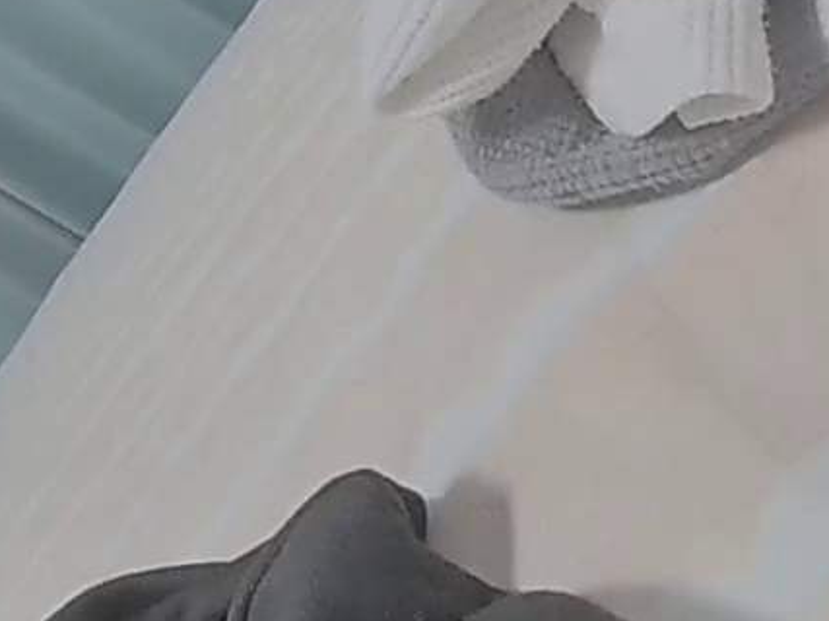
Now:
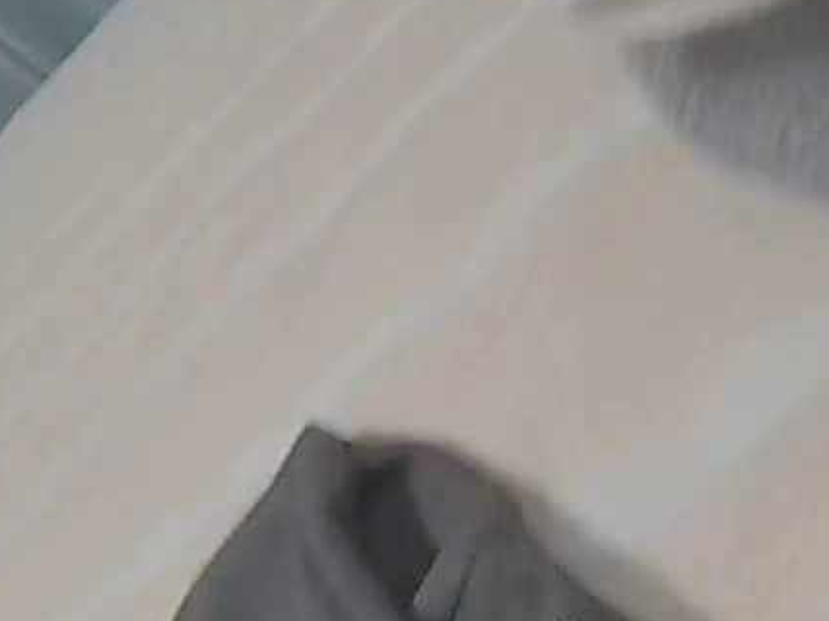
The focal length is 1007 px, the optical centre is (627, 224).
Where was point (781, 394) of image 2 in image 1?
[547, 352]
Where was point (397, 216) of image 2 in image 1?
[338, 290]
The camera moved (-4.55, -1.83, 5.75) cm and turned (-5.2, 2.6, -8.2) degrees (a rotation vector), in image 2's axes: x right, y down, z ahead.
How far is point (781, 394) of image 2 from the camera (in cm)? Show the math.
Match in image 1: (547, 352)
Lens distortion: small
With the camera's turn undone = (547, 352) rotated by (5.2, -2.6, 8.2) degrees = (491, 245)
Disparity in x = 491 − 781 = -290 px
Pixels from centre = 491 − 627 = -136 px
Depth = (focal length × move right − pixels from centre × move ahead) / disparity = (1007 × (-4.55) − (-136) × 5.75) / (-290) = (-4581.85 − (-782)) / (-290) = -3799.85 / (-290) = 13.1 cm
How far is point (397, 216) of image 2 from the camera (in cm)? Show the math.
Match in image 1: (338, 290)
Lens distortion: small
With the camera's turn undone = (338, 290) rotated by (5.2, -2.6, 8.2) degrees = (288, 153)
Disparity in x = 288 − 397 = -109 px
Pixels from centre = 288 − 627 = -339 px
Depth = (focal length × move right − pixels from centre × move ahead) / disparity = (1007 × (-4.55) − (-339) × 5.75) / (-109) = (-4581.85 − (-1949.25)) / (-109) = -2632.6 / (-109) = 24.2 cm
